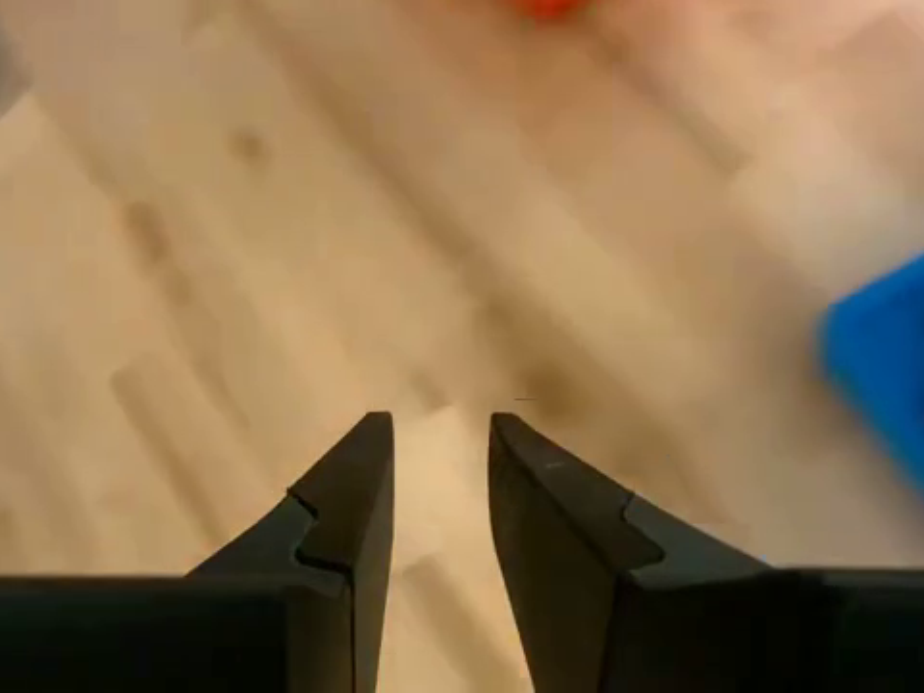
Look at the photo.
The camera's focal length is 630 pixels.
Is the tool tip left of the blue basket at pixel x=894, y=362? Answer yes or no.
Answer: yes
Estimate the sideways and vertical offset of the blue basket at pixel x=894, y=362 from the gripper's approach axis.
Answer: right: 16.2cm, down: 2.6cm
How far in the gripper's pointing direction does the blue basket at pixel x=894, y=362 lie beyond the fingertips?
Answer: 10.3cm
